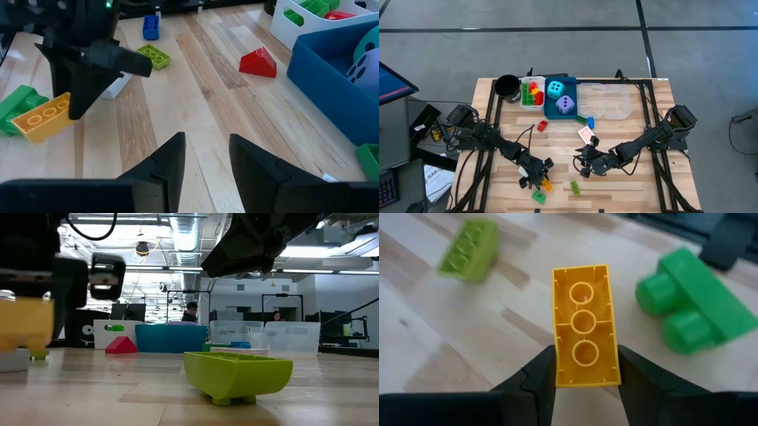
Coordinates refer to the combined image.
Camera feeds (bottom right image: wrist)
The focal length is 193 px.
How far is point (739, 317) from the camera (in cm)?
10.3
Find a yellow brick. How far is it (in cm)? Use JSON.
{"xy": [585, 325], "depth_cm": 10.2}
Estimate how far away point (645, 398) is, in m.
0.07
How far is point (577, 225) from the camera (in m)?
0.19
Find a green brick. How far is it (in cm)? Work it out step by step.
Location: (690, 302)
Edge pixels: (655, 273), (723, 343)
Apparent size = √((723 − 655)² + (343 − 273)²) = 98 px
True size ≈ 5.7 cm
Depth = focal length × true size / apparent size = 193 × 5.7 / 98 = 11.2 cm
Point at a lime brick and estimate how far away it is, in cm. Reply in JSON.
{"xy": [469, 249], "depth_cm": 16.6}
